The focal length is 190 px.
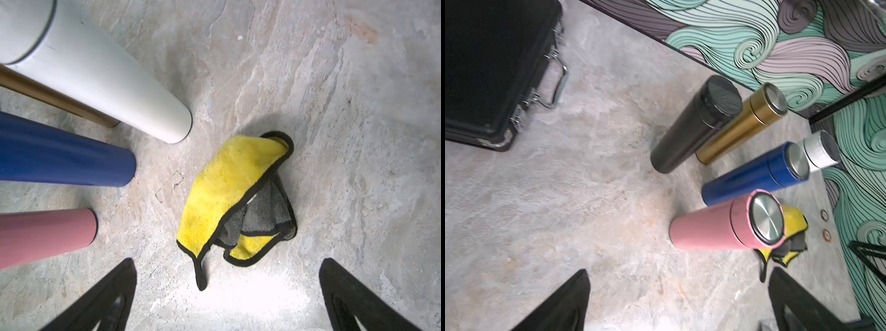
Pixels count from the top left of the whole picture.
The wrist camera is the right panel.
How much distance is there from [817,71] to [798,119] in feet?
0.574

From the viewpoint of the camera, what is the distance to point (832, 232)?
0.594 metres

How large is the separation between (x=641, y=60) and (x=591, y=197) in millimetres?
368

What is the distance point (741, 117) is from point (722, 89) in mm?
121

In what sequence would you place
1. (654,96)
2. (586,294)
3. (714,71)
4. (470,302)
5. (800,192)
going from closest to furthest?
(586,294) < (470,302) < (654,96) < (800,192) < (714,71)

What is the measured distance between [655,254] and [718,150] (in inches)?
9.84

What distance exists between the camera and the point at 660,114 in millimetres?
477

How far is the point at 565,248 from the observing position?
1.022 feet

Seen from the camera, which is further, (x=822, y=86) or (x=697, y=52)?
(x=822, y=86)

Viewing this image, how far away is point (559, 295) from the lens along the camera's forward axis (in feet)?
0.245

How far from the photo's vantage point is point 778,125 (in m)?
0.677

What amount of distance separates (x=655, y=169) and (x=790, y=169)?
26.2cm

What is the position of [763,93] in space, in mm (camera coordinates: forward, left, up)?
(297, -163, 112)

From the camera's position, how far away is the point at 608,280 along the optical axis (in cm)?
31.7

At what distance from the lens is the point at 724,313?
368mm

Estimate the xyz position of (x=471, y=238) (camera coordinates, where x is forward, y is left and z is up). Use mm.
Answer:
(278, 269, -95)

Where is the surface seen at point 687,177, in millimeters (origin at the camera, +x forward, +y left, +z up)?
(445, -54, -28)

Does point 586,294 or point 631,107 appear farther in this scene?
point 631,107

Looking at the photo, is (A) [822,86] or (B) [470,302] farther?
(A) [822,86]

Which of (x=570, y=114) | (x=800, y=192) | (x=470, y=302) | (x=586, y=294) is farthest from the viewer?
(x=800, y=192)

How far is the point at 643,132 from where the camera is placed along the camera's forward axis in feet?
1.448

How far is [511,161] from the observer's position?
326 millimetres

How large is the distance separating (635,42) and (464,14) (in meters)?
0.328
